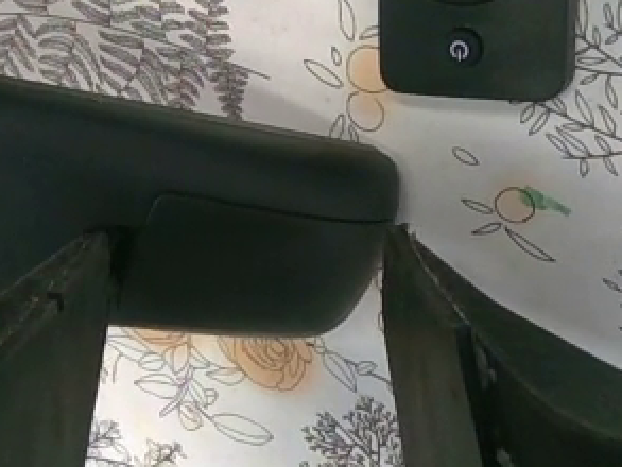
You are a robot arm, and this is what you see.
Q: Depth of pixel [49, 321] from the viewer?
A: 0.105 m.
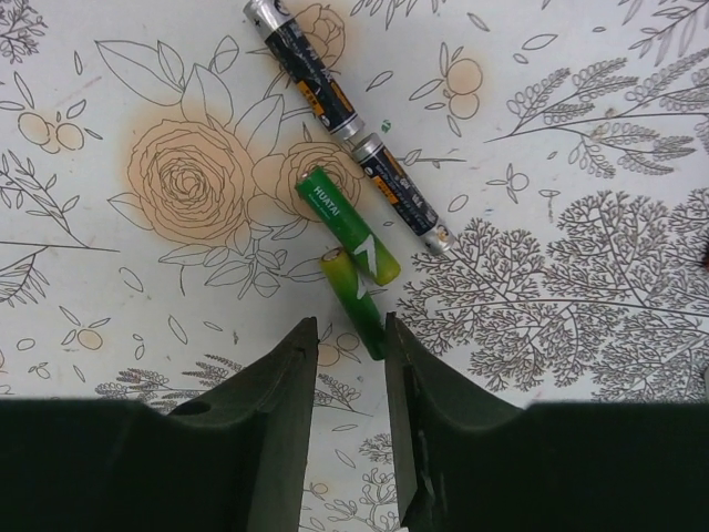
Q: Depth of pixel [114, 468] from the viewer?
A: 0.031 m.
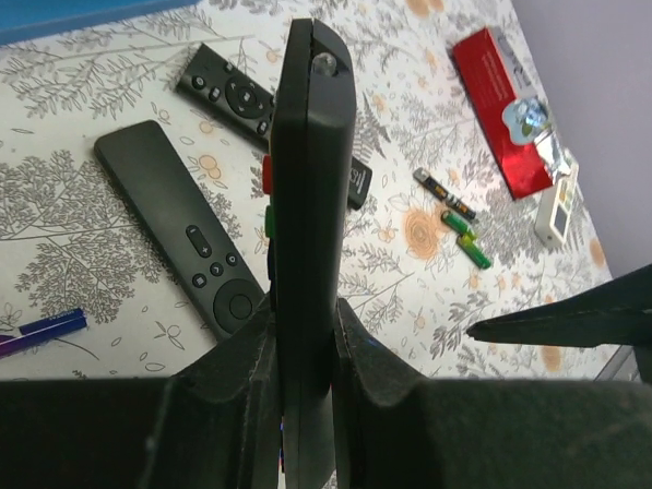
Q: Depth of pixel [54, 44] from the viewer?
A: 0.225 m.
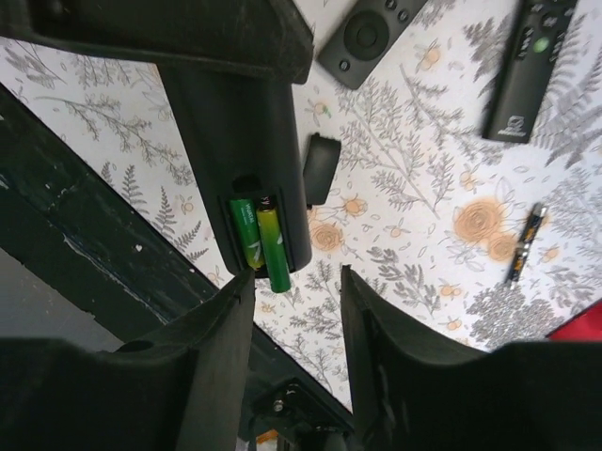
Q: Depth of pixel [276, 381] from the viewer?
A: 0.416 m.
